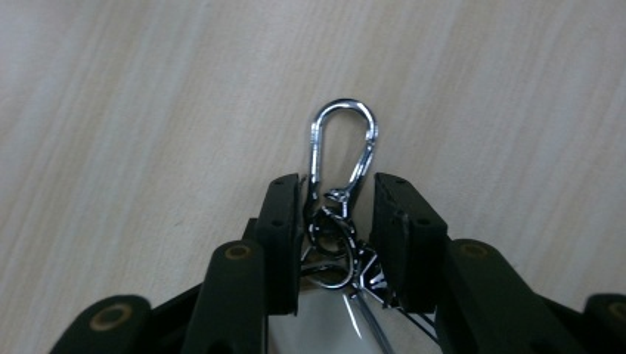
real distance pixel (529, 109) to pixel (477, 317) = 0.090 m
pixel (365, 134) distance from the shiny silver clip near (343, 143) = 0.009 m
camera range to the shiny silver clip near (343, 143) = 0.111 m
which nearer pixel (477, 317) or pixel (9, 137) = pixel (477, 317)
